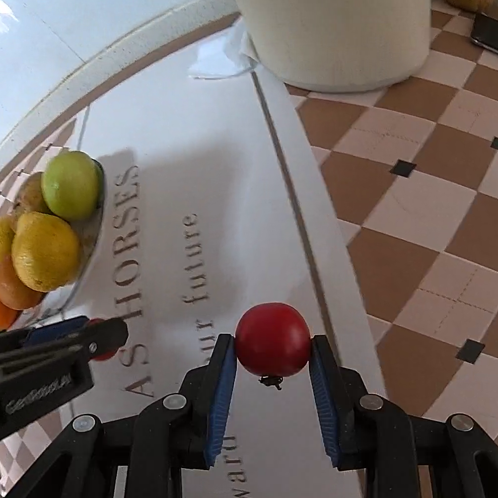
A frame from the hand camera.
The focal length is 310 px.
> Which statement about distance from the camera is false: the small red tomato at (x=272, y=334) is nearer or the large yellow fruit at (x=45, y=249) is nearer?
the large yellow fruit is nearer
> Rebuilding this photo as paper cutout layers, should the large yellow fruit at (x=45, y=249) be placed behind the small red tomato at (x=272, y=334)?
yes
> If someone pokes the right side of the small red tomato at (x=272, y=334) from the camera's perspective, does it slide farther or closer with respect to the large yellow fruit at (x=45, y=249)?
closer
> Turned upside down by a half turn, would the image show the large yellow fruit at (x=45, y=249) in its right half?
yes
